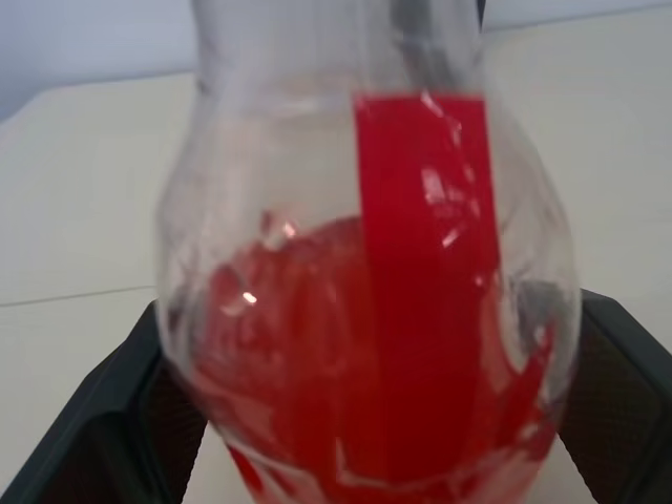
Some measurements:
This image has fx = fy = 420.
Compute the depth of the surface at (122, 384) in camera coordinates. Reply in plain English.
61 millimeters, roughly.
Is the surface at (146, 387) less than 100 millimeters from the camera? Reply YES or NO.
YES
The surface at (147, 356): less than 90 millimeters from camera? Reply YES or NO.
YES
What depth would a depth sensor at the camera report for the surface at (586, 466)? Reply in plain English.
It's 71 millimeters away.
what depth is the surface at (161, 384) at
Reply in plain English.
Approximately 65 millimeters.
